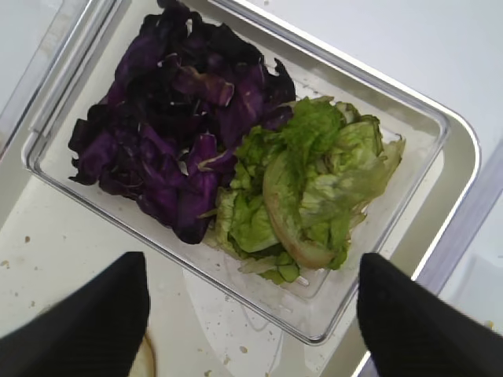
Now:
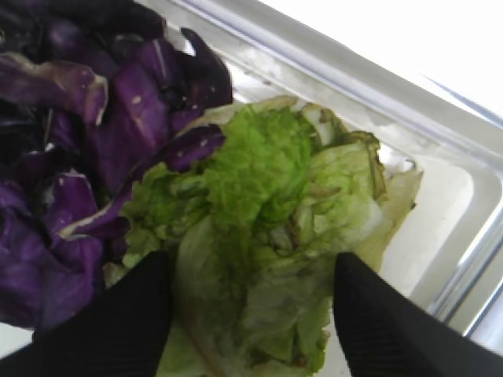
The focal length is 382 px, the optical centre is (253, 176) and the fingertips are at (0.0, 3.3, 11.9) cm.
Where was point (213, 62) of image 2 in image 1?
[287, 78]
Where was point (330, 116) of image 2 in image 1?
[351, 107]
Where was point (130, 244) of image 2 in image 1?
[237, 172]
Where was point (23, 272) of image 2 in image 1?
[169, 194]
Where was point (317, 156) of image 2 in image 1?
[344, 128]
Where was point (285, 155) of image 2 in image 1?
[327, 116]
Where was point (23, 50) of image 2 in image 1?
[194, 66]
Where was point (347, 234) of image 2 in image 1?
[360, 166]
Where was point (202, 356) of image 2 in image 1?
[277, 228]
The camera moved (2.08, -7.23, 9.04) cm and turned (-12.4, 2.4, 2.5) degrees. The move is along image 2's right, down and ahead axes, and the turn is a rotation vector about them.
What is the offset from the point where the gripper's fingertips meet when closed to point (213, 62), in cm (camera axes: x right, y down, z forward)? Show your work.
Same point in image 1: (287, 78)
Lens distortion: small
Without the rotation = (287, 78) rotated by (12.4, -2.4, -2.5) degrees = (267, -18)
Shift in y = -18 − 62 = -80 px
Pixels from centre = -18 − 176 = -194 px
Depth = (focal length × move down − pixels from centre × move ahead) / shift = (382 × (-7.23) − (-194) × 9.04) / (-80) = (-2761.86 − (-1753.76)) / (-80) = -1008.1 / (-80) = 12.6 cm
Right of the camera = (x − centre x) × depth / focal length = (213 − 253) × 12.6 / 382 = -1.3 cm
Down from the camera = (y − centre y) × depth / focal length = (62 − 176) × 12.6 / 382 = -3.8 cm
Offset = (right, down, depth) − fingertips = (-1.3, -3.8, 12.6) − (0.0, 3.3, 11.9) = (-1.3, -7.1, 0.7) cm
Would the fingertips close on that exact spot? no
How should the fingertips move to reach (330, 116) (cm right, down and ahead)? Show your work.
Same point in image 1: (351, 107)
Lens distortion: small
Without the rotation = (351, 107) rotated by (12.4, -2.4, -2.5) degrees = (335, 14)
Shift in y = 14 − 116 = -102 px
Pixels from centre = 14 − 176 = -162 px
Depth = (focal length × move down − pixels from centre × move ahead) / shift = (382 × (-7.23) − (-162) × 9.04) / (-102) = (-2761.86 − (-1464.48)) / (-102) = -1297.38 / (-102) = 12.7 cm
Right of the camera = (x − centre x) × depth / focal length = (330 − 253) × 12.7 / 382 = 2.6 cm
Down from the camera = (y − centre y) × depth / focal length = (116 − 176) × 12.7 / 382 = -2.0 cm
Offset = (right, down, depth) − fingertips = (2.6, -2.0, 12.7) − (0.0, 3.3, 11.9) = (2.6, -5.3, 0.8) cm
Would the fingertips close on that exact spot? no
